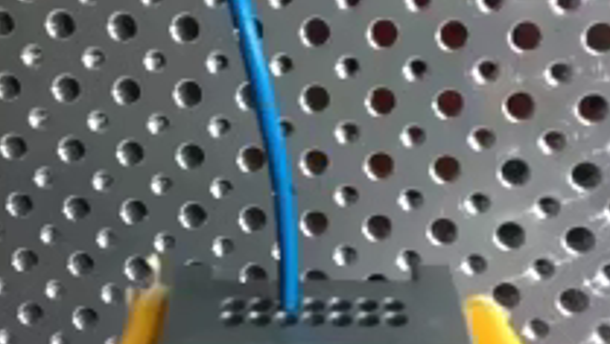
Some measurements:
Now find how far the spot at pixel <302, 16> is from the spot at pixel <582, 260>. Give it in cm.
11 cm
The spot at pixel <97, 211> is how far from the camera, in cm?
29 cm
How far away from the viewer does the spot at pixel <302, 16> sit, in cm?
26 cm
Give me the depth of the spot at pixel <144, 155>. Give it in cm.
29 cm
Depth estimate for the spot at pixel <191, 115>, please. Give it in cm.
28 cm
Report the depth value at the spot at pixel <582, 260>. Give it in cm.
27 cm
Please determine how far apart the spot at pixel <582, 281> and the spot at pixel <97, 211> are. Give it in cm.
16 cm
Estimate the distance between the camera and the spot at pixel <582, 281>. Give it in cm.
27 cm
